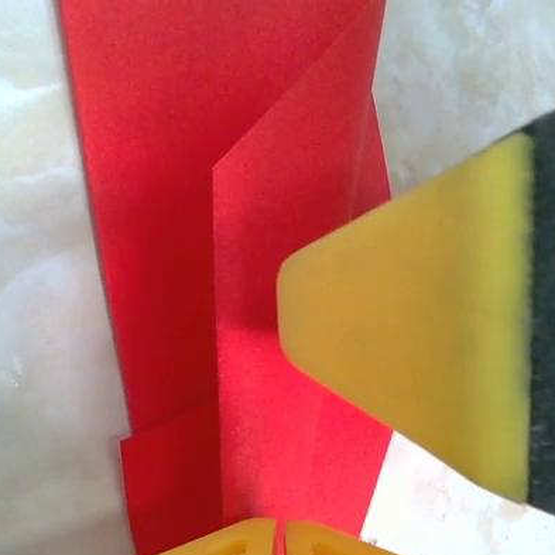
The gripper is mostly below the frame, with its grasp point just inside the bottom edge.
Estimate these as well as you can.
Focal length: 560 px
For alignment with the red paper at (225,112), the direction of travel is left.
The forward distance from the fingertips along the tool axis to the red paper at (225,112) is 63 mm.
In the wrist camera image, pointing straight at the red paper at (225,112) requires the gripper to move up.
